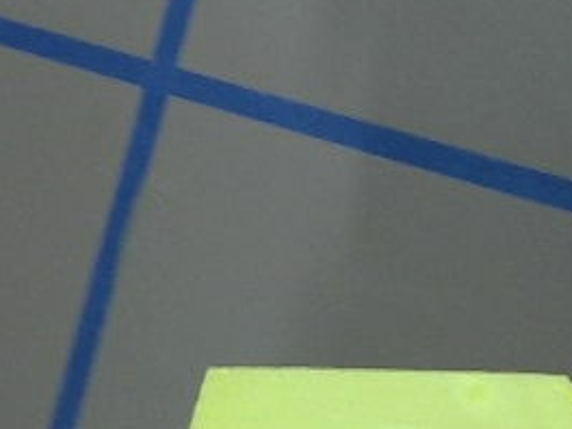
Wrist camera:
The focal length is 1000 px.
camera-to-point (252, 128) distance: 13.7 inches.
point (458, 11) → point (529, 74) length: 1.3 inches.
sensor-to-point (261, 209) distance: 13.7 inches.
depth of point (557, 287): 12.8 inches.
